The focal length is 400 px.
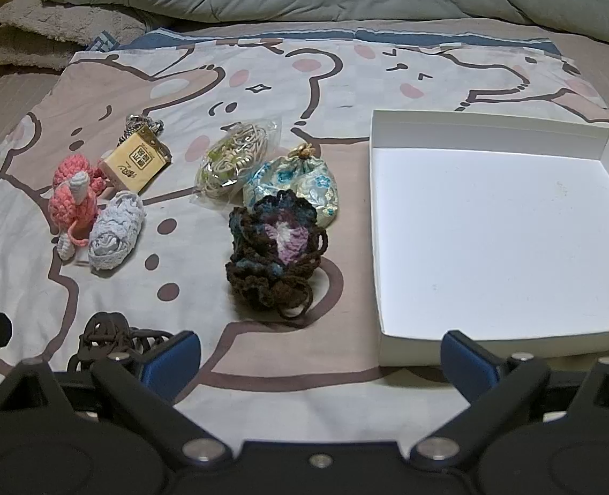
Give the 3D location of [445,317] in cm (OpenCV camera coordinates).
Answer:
(11.0, 5.6, 29.4)

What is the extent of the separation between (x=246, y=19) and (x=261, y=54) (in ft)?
0.786

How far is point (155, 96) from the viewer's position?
0.560m

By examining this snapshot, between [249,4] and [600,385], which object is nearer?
[600,385]

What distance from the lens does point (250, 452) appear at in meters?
0.056

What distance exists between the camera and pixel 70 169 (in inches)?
15.36

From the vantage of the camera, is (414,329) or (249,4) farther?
(249,4)

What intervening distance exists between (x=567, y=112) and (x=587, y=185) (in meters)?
0.154

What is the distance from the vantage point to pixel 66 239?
36.0 cm

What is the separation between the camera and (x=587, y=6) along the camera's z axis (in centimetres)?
64.0

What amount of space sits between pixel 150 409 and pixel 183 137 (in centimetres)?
46.5

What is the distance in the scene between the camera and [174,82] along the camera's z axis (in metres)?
0.575

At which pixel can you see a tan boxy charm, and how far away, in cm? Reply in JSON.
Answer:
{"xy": [136, 167], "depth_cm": 41.1}

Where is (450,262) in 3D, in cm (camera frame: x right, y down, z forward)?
(12.5, 1.4, 32.8)

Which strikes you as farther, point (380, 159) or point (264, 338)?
point (380, 159)

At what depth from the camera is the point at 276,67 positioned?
0.569 metres

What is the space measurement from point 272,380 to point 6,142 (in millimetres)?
565

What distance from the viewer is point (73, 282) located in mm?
345
